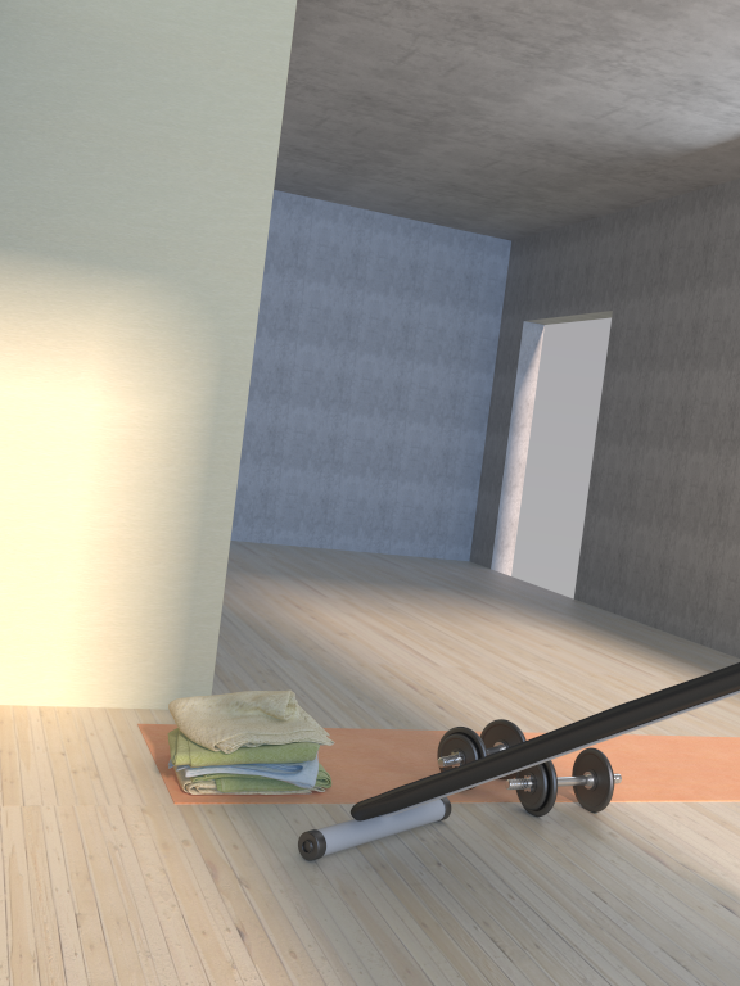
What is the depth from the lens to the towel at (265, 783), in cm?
309.0
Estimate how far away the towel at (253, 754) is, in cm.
304.6
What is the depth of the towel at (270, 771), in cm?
306.6
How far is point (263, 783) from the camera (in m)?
3.068
